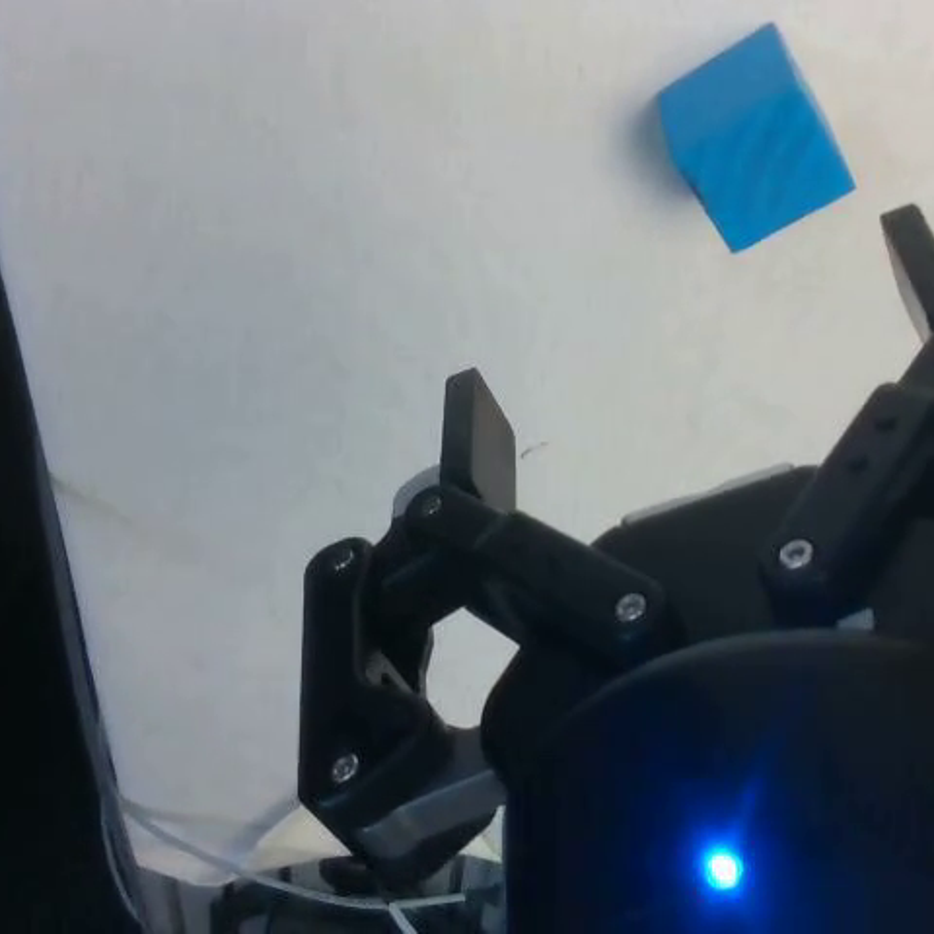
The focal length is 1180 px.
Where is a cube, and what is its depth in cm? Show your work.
Location: (757, 139)
Opposite edges: (706, 63), (792, 222)
Apparent size = sqrt((792 - 706)**2 + (222 - 63)**2) = 181 px
Physical size ~ 6.7 cm
Depth = focal length * physical size / apparent size = 1180 * 6.7 / 181 = 43.7 cm
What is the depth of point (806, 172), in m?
0.414
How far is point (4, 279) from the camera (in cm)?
50.8
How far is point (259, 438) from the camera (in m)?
0.566
